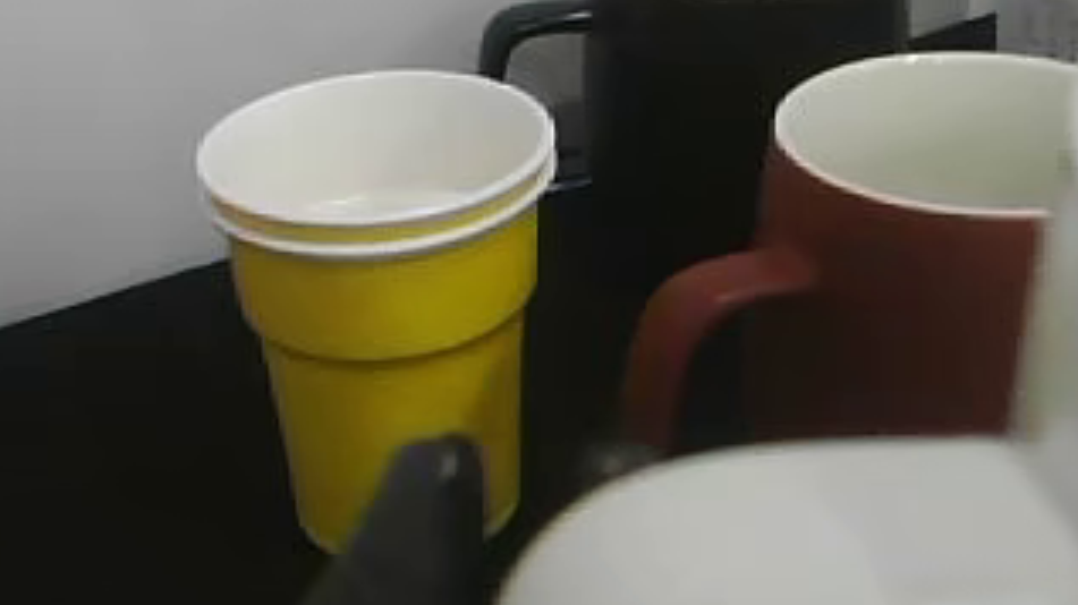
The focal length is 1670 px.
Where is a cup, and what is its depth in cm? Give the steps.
Location: (358, 327)
Edges: (252, 324), (532, 288)
Span in the image = √((532 − 252)² + (324 − 288)²) = 282 px
Actual span ≈ 5.6 cm
Distance from the camera = focal length × actual span ÷ span in the image = 1670 × 5.6 ÷ 282 = 33.2 cm
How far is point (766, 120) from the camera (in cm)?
42.2
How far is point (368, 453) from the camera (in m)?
0.336
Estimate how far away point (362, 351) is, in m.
0.324
